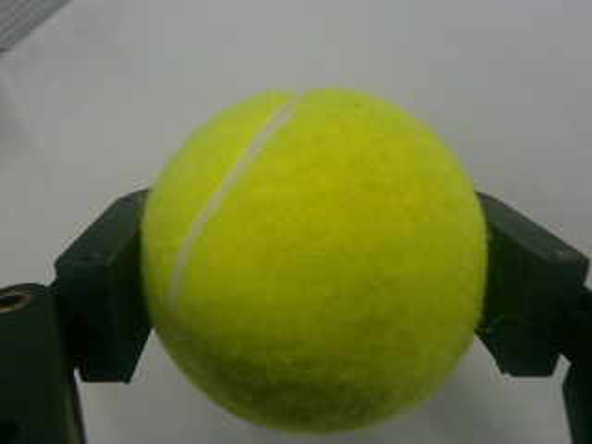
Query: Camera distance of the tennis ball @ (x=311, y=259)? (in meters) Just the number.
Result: 0.064
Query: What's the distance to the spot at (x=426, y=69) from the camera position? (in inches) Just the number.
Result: 7.2
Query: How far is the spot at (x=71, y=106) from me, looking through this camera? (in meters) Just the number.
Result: 0.224
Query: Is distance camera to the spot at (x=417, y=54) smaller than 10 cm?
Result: No
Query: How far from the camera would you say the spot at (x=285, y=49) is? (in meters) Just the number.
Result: 0.204
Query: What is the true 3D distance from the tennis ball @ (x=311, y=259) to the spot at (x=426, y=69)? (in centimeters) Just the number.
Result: 15.1
